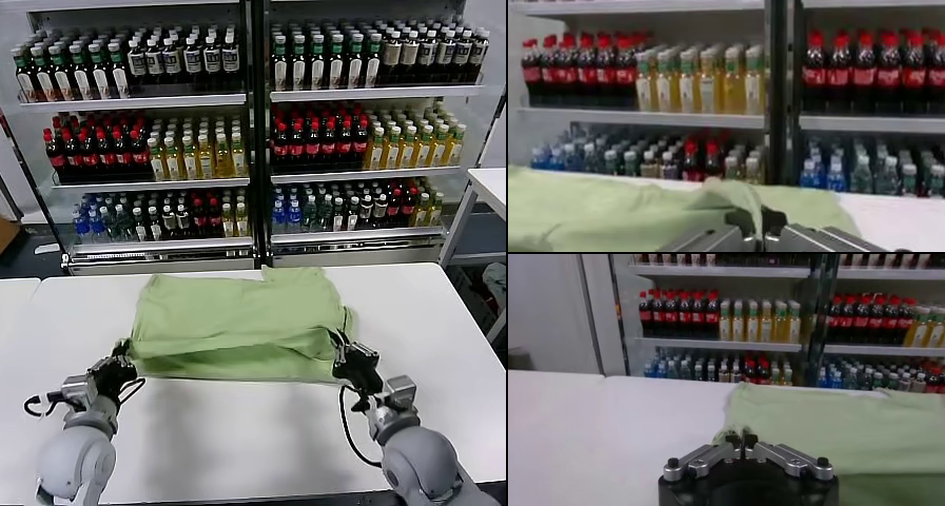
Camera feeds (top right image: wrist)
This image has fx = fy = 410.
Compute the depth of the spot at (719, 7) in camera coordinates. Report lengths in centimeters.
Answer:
122.1 cm
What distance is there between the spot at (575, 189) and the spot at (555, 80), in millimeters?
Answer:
962 mm
